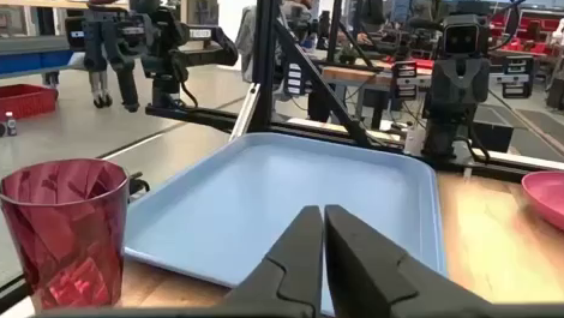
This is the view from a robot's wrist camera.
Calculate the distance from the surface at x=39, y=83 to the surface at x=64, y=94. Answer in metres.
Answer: Approximately 0.42 m
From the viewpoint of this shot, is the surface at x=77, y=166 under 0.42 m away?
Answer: Yes
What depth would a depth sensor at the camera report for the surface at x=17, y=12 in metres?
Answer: Approximately 3.25 m
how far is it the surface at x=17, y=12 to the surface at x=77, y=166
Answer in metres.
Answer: Approximately 3.76 m
